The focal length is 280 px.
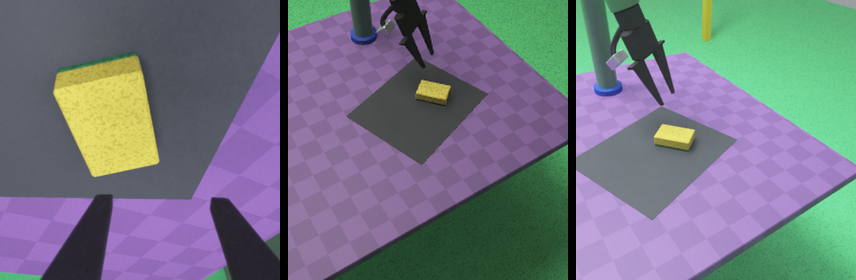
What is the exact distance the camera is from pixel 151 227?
37.4 cm

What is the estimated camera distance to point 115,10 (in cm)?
17.9

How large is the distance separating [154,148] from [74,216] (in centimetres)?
16.5

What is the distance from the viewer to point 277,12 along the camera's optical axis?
193 millimetres

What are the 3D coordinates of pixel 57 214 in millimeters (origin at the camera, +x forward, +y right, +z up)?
(327, -98, -88)

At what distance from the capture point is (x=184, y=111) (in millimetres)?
243

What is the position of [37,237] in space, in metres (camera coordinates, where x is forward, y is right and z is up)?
(0.357, -0.132, -0.126)

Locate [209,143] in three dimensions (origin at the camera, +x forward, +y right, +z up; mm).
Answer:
(275, 69, -4)

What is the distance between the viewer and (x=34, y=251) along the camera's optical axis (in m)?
0.379

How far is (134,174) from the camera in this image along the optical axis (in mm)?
293

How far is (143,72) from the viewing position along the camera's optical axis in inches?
8.35

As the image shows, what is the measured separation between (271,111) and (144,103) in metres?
0.136

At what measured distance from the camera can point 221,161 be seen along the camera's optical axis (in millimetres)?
298

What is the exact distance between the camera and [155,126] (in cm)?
25.1

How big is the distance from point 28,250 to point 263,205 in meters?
0.325
